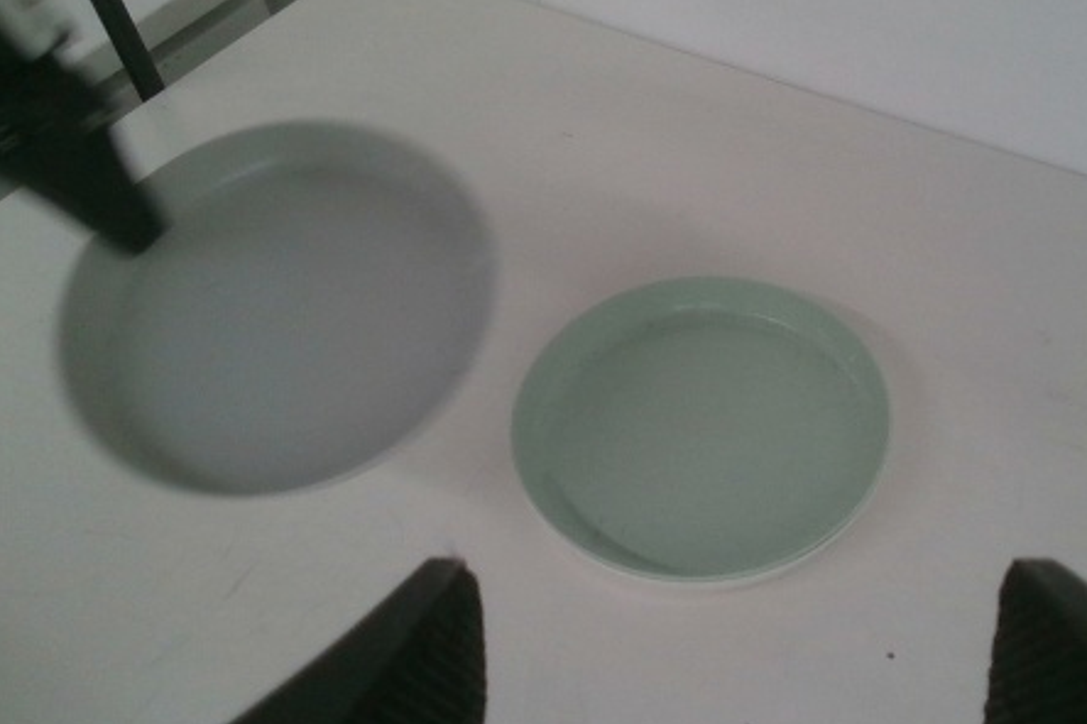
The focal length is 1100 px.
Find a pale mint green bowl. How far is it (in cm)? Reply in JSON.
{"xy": [698, 419], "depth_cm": 55.5}
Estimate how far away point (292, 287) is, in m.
0.468
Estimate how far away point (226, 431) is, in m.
0.436
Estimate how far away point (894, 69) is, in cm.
69.4
